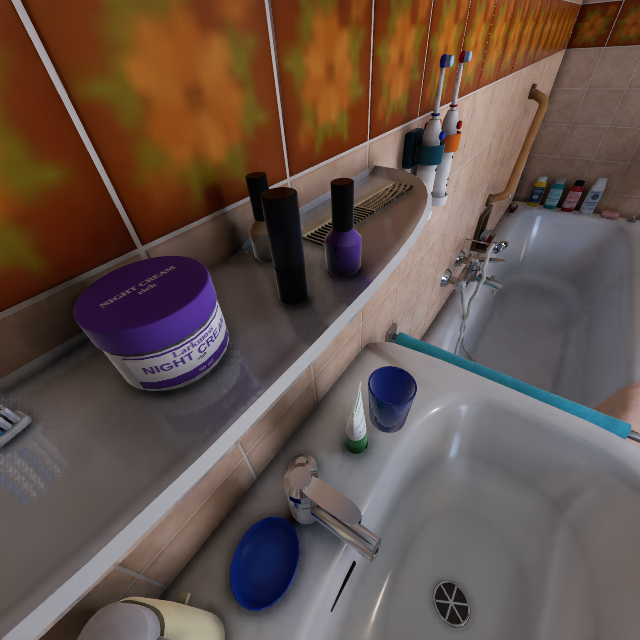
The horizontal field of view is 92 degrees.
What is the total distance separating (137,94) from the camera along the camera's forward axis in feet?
0.572

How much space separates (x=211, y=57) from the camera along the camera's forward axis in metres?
0.199

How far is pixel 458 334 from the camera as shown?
1310 mm

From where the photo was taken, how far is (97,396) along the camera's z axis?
0.167m

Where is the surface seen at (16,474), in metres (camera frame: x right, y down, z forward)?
(-0.136, 0.069, 0.138)

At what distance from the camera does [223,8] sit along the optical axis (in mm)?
195

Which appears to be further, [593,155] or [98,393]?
[593,155]

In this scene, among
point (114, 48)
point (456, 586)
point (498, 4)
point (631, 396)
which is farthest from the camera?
point (631, 396)

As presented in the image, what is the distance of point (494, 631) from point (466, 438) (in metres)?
0.253

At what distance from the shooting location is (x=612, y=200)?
5.646ft

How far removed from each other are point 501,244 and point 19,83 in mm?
1325

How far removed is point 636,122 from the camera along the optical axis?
1510 mm

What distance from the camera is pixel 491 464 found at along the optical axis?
0.544m

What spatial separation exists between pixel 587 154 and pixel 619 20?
21.38 inches

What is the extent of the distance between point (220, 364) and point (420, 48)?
483 mm

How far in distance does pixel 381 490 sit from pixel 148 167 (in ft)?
1.559

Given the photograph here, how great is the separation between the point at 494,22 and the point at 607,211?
1722mm

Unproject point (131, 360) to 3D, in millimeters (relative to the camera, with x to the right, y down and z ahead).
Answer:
(-89, 19, 146)

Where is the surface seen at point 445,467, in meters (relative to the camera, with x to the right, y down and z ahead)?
(0.225, 0.264, 0.552)

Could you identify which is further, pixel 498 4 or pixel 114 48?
pixel 498 4

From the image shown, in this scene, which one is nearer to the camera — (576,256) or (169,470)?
(169,470)

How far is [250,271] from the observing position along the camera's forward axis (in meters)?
0.251

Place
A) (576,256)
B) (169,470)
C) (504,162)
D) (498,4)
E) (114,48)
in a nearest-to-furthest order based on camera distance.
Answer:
(169,470)
(114,48)
(498,4)
(504,162)
(576,256)
